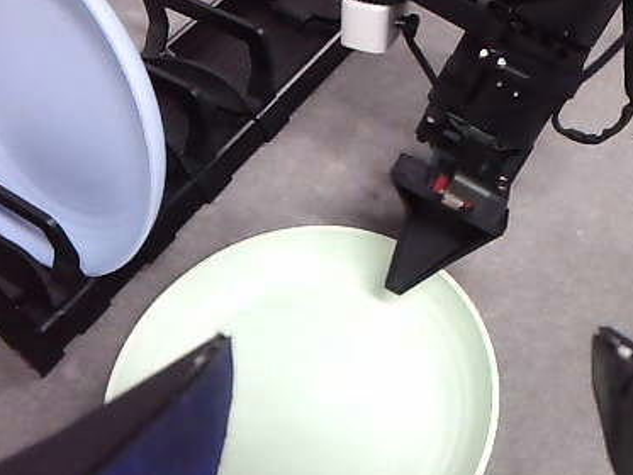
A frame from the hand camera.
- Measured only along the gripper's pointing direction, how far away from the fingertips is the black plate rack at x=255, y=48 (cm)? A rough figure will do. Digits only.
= 38
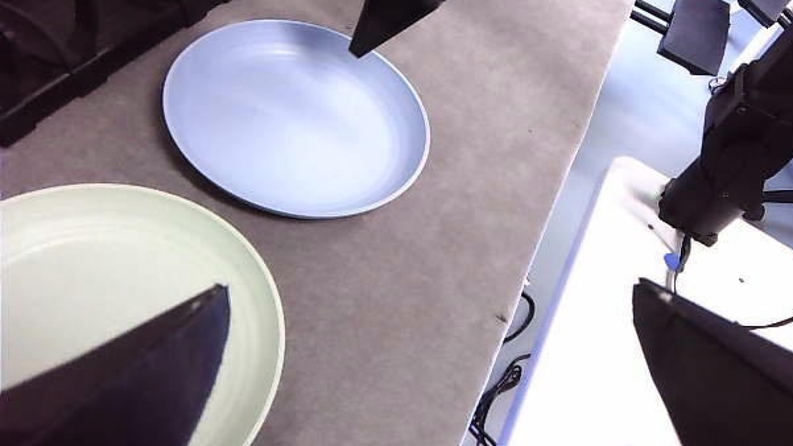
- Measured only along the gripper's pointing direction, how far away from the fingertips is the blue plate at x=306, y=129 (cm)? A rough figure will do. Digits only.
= 34
